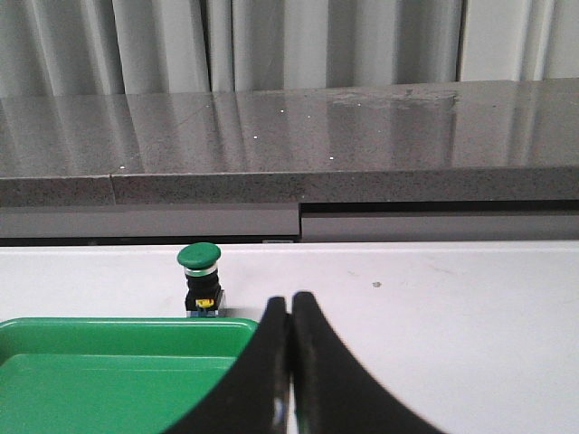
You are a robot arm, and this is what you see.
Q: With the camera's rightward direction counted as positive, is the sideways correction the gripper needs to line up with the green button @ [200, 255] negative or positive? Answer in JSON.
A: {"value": "negative"}
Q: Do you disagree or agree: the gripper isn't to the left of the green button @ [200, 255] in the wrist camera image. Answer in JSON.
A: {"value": "agree"}
